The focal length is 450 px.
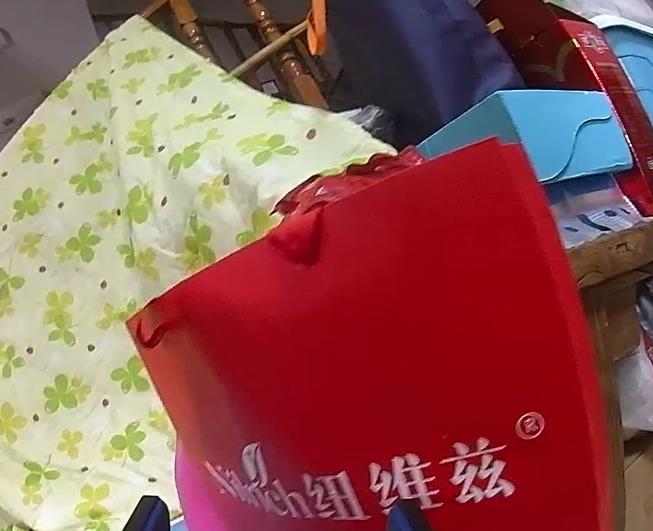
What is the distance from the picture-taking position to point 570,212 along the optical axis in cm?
50.9

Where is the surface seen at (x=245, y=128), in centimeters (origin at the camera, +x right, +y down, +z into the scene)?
(-14.3, -26.2, 80.8)

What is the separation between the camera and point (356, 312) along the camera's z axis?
21.6 centimetres

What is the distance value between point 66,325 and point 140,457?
406 millimetres

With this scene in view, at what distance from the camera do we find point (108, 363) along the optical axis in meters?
1.012

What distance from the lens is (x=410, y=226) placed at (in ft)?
0.660

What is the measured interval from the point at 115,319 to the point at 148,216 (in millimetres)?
330

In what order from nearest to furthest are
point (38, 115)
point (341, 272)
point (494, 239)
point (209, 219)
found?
point (494, 239)
point (341, 272)
point (209, 219)
point (38, 115)

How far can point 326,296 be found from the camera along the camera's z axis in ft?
0.721

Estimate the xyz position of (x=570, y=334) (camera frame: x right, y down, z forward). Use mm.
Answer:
(116, 25, 190)

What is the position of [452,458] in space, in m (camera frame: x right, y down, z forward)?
(0.068, 0.096, 0.212)

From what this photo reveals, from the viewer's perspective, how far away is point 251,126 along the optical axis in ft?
2.631

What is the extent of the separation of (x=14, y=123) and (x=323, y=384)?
3871mm

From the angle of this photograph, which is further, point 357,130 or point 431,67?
point 357,130

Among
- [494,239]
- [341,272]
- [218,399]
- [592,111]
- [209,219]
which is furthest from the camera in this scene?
[209,219]

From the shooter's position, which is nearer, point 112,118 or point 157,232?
point 157,232

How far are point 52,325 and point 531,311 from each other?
114.9cm

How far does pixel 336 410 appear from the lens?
23.0cm

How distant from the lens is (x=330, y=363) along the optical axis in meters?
0.226

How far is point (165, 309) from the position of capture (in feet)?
0.879

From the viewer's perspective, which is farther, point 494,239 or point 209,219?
point 209,219

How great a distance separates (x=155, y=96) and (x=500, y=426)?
1132 mm

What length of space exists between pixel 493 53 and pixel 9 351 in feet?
4.157
